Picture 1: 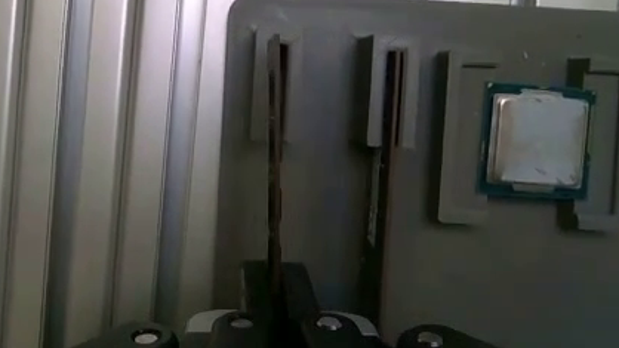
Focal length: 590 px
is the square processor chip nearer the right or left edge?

right

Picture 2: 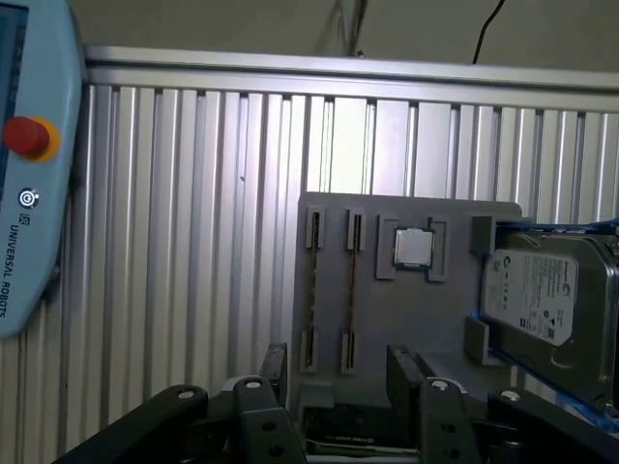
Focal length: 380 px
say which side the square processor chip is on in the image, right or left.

right

